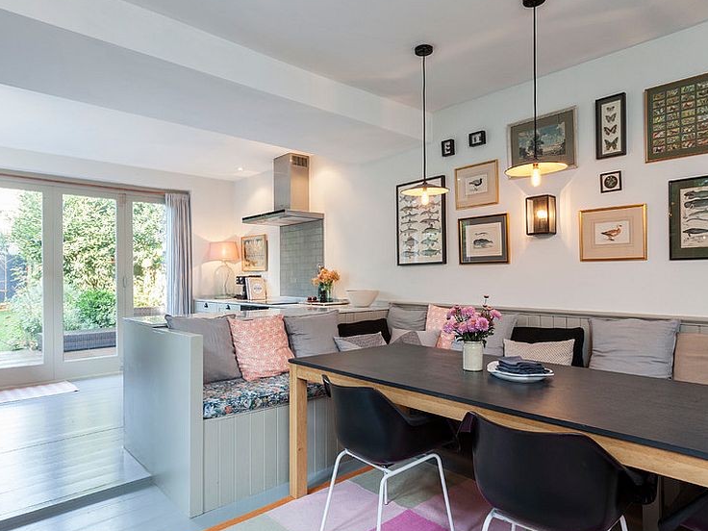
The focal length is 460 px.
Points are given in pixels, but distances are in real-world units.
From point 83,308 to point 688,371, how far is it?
6.09 meters

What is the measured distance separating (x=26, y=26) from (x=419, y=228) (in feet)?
10.0

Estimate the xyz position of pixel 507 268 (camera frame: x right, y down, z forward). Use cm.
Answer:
(123, 3, 365)

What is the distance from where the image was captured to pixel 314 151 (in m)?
4.41

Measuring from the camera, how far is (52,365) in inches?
216

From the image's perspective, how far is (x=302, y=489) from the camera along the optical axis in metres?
2.50

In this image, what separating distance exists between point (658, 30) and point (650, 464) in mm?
2704

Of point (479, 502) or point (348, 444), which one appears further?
point (479, 502)

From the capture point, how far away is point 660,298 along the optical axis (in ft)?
9.33

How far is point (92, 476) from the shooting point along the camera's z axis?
2809mm

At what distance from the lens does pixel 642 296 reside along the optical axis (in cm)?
292

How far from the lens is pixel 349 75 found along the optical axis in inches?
134

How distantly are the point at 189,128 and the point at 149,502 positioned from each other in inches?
132

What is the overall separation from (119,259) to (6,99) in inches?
97.6

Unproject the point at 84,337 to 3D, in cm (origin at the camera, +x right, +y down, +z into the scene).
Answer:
(-330, 88, 576)

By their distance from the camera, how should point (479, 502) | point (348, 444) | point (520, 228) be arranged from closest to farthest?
point (348, 444), point (479, 502), point (520, 228)

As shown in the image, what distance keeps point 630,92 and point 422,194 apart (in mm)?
1508

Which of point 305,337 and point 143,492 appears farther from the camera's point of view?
point 305,337

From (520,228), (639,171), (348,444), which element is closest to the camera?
(348,444)

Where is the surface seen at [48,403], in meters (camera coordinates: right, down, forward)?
(-2.95, 1.34, 4.55)

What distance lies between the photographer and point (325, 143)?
164 inches

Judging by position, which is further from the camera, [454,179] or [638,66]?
[454,179]

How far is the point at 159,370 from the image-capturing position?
2.74 m
